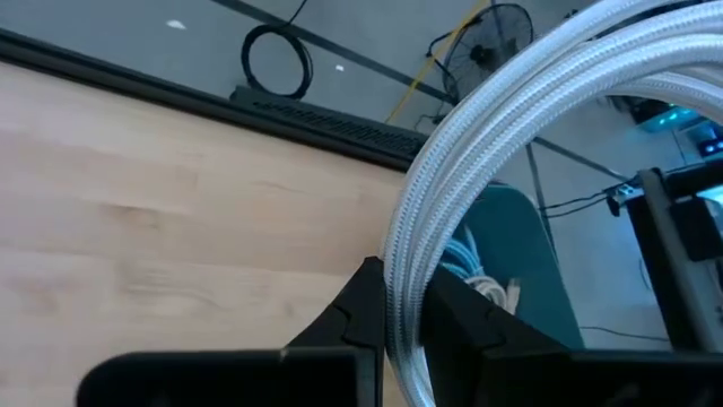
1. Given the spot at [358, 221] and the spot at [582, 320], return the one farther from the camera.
spot at [582, 320]
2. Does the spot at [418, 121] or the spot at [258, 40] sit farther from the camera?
spot at [418, 121]
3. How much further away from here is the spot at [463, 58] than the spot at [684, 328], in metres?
1.50
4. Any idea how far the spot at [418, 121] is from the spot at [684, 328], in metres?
1.57
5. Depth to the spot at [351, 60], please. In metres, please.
1.87
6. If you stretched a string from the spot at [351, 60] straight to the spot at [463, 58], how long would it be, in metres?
0.70
